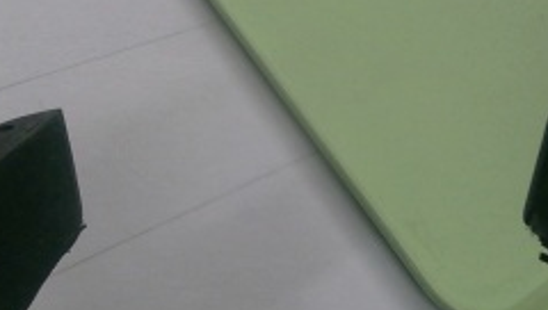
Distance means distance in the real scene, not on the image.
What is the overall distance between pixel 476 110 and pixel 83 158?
7.57 inches

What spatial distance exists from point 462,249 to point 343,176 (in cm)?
6.0

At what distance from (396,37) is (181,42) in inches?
4.59

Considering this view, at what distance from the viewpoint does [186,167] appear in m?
0.213

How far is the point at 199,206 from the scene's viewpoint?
8.02 inches

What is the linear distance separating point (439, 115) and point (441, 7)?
0.265 ft

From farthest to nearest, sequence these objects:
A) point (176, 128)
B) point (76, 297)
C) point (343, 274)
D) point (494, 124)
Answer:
point (494, 124) > point (176, 128) > point (343, 274) > point (76, 297)

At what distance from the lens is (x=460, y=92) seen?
10.32 inches

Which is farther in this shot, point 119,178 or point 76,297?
point 119,178

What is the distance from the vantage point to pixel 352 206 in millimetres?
217

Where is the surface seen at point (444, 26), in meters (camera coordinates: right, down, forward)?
(0.097, -0.073, 0.288)

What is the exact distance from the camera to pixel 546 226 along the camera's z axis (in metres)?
0.089

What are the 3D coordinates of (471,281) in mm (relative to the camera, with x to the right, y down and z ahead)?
(83, 53, 206)

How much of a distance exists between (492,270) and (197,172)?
0.133 m

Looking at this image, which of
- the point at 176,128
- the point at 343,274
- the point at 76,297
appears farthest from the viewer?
the point at 176,128

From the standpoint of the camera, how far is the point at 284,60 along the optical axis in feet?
0.833

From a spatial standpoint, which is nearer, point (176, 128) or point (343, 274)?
point (343, 274)

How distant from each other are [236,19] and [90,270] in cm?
14.1

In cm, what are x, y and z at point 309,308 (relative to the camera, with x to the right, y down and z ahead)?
(1.4, 5.9, 18.8)

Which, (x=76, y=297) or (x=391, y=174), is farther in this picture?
(x=391, y=174)

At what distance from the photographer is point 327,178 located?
22.2 centimetres

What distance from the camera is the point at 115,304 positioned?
177 millimetres

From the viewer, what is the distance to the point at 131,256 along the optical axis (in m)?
0.187
